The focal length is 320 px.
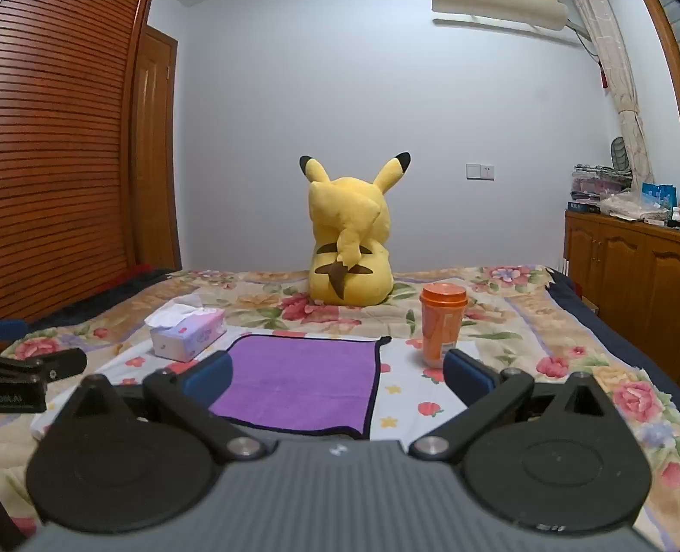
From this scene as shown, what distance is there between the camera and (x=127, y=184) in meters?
0.95

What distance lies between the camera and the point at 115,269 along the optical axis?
0.93 metres

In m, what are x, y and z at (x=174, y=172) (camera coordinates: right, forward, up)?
(-1.164, 1.957, 0.728)

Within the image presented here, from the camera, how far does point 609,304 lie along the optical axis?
115.4 centimetres

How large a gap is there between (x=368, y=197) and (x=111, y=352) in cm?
75.8

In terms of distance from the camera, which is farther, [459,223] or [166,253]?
[166,253]

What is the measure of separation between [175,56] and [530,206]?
2.62m

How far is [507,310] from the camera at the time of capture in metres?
0.79

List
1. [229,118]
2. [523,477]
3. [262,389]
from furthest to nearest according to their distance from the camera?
[229,118] > [262,389] > [523,477]

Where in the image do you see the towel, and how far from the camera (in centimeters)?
[304, 379], 49.3 centimeters

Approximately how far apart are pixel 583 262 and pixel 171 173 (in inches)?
104.33

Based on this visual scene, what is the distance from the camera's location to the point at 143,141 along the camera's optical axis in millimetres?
1600

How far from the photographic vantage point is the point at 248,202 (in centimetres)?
192.2

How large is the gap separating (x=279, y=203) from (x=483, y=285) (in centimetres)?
133.3

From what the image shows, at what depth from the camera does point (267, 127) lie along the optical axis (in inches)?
70.25

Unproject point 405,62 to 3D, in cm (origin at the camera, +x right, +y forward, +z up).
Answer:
(38.5, 156.2, 126.7)

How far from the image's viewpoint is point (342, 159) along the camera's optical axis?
1775mm

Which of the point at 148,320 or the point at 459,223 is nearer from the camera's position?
the point at 148,320
